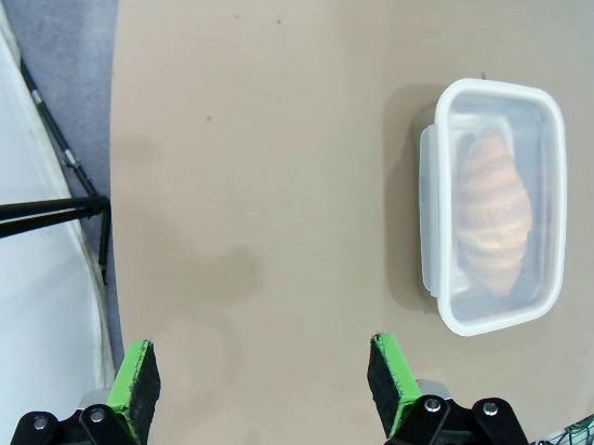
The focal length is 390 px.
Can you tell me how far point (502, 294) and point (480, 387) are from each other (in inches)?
4.09

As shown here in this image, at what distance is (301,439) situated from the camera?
0.327 m

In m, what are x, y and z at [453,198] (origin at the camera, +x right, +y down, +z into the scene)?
(0.136, -0.022, 0.324)

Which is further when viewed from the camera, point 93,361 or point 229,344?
point 93,361

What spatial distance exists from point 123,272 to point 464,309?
0.960 ft

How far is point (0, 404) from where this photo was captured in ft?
1.694

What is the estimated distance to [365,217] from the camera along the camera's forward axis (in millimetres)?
313

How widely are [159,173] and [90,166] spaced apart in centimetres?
88.8

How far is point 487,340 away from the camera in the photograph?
1.152 feet

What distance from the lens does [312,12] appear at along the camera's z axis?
28.7 centimetres

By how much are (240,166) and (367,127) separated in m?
0.105

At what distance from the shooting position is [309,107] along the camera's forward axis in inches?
11.65

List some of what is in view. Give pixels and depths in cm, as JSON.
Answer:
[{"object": "croissant", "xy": [493, 225], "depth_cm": 33.5}]

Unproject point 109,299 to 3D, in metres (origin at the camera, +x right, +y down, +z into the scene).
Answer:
(-0.519, 0.211, 0.992)

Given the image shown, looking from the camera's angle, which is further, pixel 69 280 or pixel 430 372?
pixel 69 280

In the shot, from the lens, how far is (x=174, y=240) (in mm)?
289

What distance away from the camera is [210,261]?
295 mm

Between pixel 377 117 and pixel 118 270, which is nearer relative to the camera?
pixel 118 270
